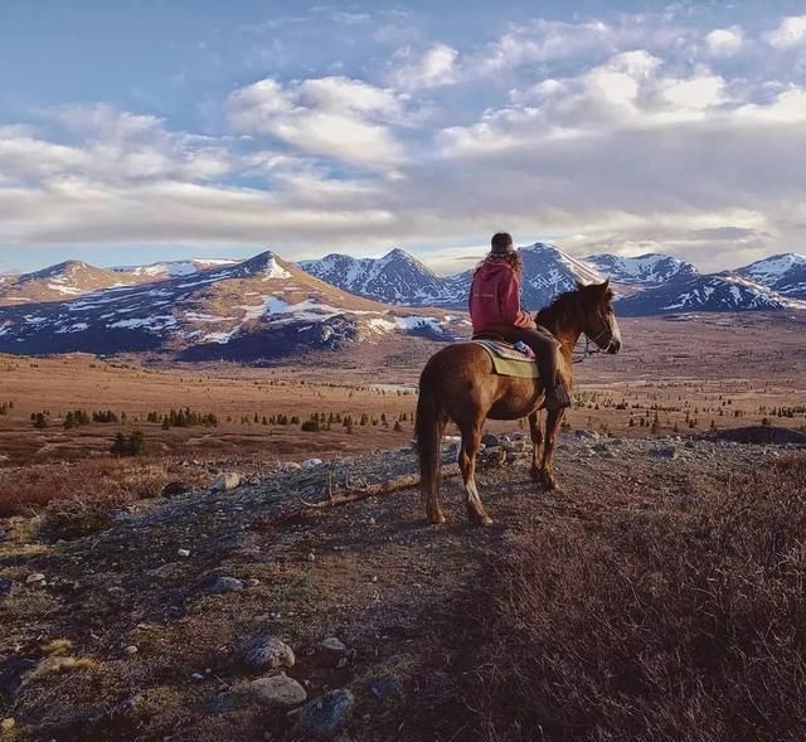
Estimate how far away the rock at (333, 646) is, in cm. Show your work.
Endpoints: (317, 644), (346, 648)
Physical size ≈ 26.4 cm
Size in the image = √((346 − 317)² + (648 − 644)²) = 29 px
Focal length ≈ 660 px
Depth = focal length × physical size / size in the image = 660 × 26.4 / 29 = 600.8 cm
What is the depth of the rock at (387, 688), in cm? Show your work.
Endpoints: (366, 687), (402, 687)
Physical size ≈ 28.0 cm
Size in the image = 402 − 366 = 36 px
Depth = focal length × physical size / size in the image = 660 × 28.0 / 36 = 513.3 cm
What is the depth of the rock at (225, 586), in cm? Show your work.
Endpoints: (211, 586), (243, 585)
Physical size ≈ 35.9 cm
Size in the image = √((243 − 211)² + (586 − 585)²) = 32 px
Depth = focal length × physical size / size in the image = 660 × 35.9 / 32 = 740.4 cm
